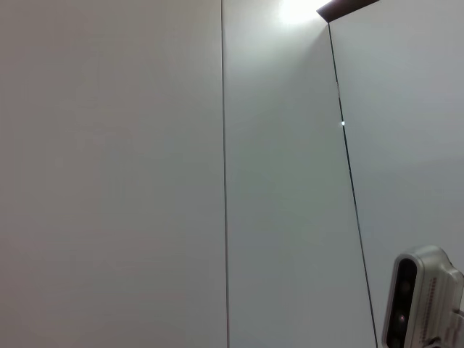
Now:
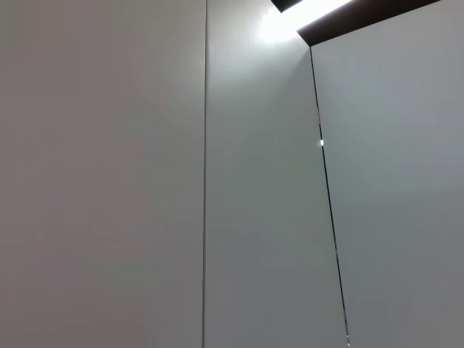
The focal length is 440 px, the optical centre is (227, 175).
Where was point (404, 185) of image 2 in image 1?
[421, 153]
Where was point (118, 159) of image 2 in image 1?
[147, 142]
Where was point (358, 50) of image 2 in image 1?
[375, 24]
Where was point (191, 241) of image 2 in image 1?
[214, 210]
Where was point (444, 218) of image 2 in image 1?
[460, 183]
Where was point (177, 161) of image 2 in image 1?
[199, 141]
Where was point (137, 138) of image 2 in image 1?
[162, 123]
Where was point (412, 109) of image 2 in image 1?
[428, 79]
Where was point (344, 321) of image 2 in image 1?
[367, 284]
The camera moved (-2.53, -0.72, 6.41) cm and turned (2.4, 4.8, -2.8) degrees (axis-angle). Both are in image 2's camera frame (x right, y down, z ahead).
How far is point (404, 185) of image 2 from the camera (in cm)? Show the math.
In image 1: (421, 153)
Lens distortion: small
Corrected for the turn = (421, 153) rotated by (-2.4, -4.8, 2.8) degrees = (379, 180)
Disparity in x = 379 - 404 = -25 px
Pixels from centre = 379 - 227 = 152 px
Depth = (focal length × move right - pixels from centre × move ahead) / disparity = (440 × (-2.53) - 152 × 6.41) / (-25) = (-1113.2 - 974.32) / (-25) = -2087.52 / (-25) = 83.5 cm
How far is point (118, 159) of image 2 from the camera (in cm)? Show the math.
In image 1: (147, 142)
Lens distortion: small
Corrected for the turn = (147, 142) rotated by (-2.4, -4.8, 2.8) degrees = (110, 155)
Disparity in x = 110 - 118 = -8 px, too small to triangulate
Depth by eye ≈ 44.2 cm
